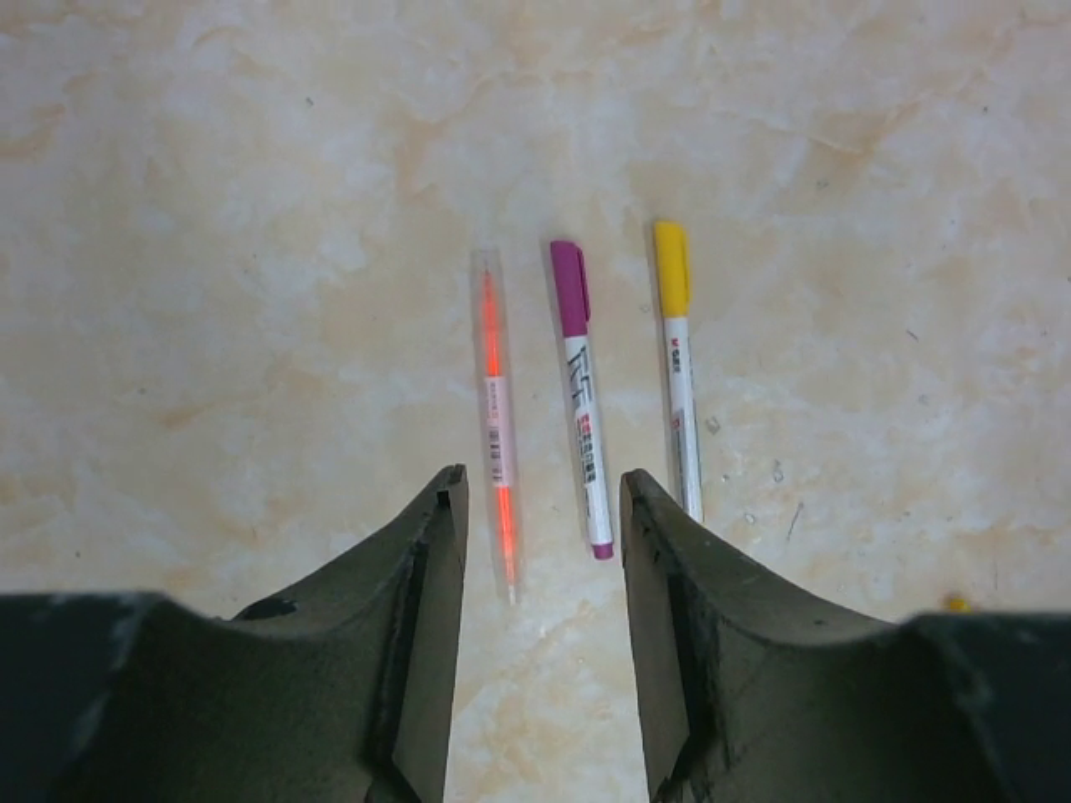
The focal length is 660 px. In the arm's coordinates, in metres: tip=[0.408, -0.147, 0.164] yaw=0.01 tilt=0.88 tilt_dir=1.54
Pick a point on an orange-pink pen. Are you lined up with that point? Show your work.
Orange-pink pen: pixel (496, 380)
Going straight down, the gripper lands at: (534, 448)
Offset right in the picture ≈ -0.017 m
Offset up in the picture ≈ 0.031 m
Picture right, in the arm's axes = (cos(yaw), sin(yaw)) = (cos(0.01), sin(0.01)) = (1.000, 0.010)
Picture up, in the arm's axes = (-sin(yaw), cos(yaw)) = (-0.010, 1.000)
Move = offset right × picture right + offset up × picture up = -0.017 × (1.000, 0.010) + 0.031 × (-0.010, 1.000) = (-0.017, 0.031) m
Goal = tip + move = (0.408, -0.147) + (-0.017, 0.031) = (0.391, -0.116) m
Distance to move = √((-0.017)² + 0.031²) = 0.035 m
Lined up (within 0.02 m)? 0.035 ≥ 0.02, so no
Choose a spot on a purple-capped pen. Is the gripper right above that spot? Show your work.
Purple-capped pen: pixel (566, 258)
Going straight down, the gripper lands at: (534, 448)
Offset right in the picture ≈ 0.014 m
Offset up in the picture ≈ 0.083 m
Picture right, in the arm's axes = (cos(yaw), sin(yaw)) = (cos(0.01), sin(0.01)) = (1.000, 0.010)
Picture up, in the arm's axes = (-sin(yaw), cos(yaw)) = (-0.010, 1.000)
Move = offset right × picture right + offset up × picture up = 0.014 × (1.000, 0.010) + 0.083 × (-0.010, 1.000) = (0.013, 0.083) m
Goal = tip + move = (0.408, -0.147) + (0.013, 0.083) = (0.421, -0.064) m
Distance to move = √(0.013² + 0.083²) = 0.084 m
Lined up (within 0.02 m)? 0.084 ≥ 0.02, so no
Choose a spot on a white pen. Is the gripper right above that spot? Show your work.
White pen: pixel (671, 241)
Going straight down, the gripper lands at: (534, 448)
Offset right in the picture ≈ 0.060 m
Offset up in the picture ≈ 0.091 m
Picture right, in the arm's axes = (cos(yaw), sin(yaw)) = (cos(0.01), sin(0.01)) = (1.000, 0.010)
Picture up, in the arm's axes = (-sin(yaw), cos(yaw)) = (-0.010, 1.000)
Move = offset right × picture right + offset up × picture up = 0.060 × (1.000, 0.010) + 0.091 × (-0.010, 1.000) = (0.059, 0.092) m
Goal = tip + move = (0.408, -0.147) + (0.059, 0.092) = (0.467, -0.055) m
Distance to move = √(0.059² + 0.092²) = 0.109 m
Lined up (within 0.02 m)? 0.109 ≥ 0.02, so no
